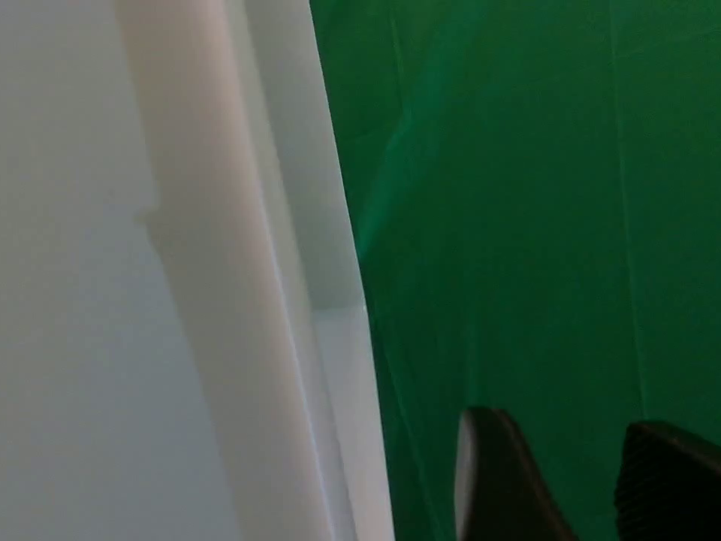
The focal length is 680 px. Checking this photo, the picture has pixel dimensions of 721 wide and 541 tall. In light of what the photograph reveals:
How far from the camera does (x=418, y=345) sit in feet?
2.363

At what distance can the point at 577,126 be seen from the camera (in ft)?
1.749

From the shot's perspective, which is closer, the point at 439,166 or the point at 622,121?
the point at 622,121

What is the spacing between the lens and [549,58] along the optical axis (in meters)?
0.525

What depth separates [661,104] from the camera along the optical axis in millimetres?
490

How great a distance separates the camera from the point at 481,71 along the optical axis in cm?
55.9

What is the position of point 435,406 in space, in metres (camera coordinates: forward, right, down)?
(0.752, 0.083, 0.150)

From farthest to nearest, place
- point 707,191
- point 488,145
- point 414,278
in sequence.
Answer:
1. point 414,278
2. point 488,145
3. point 707,191

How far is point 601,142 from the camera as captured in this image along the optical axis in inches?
20.74

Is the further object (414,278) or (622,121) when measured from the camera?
(414,278)

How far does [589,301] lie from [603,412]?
0.364 ft

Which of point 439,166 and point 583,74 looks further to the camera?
point 439,166

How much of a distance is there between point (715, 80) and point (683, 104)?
2.4cm

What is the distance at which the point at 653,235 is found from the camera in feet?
1.745

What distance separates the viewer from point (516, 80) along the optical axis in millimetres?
546

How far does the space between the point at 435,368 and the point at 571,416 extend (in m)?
0.147

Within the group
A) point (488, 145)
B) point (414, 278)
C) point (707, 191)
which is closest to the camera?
point (707, 191)

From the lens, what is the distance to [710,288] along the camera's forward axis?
0.526 meters

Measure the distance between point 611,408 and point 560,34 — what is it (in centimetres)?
32.3

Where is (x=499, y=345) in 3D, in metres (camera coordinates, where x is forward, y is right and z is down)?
(0.670, 0.136, 0.073)

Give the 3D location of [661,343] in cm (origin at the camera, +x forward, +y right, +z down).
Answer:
(57.0, 24.5, 6.0)

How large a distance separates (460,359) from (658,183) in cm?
28.2

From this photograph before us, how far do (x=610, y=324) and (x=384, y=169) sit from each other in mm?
239
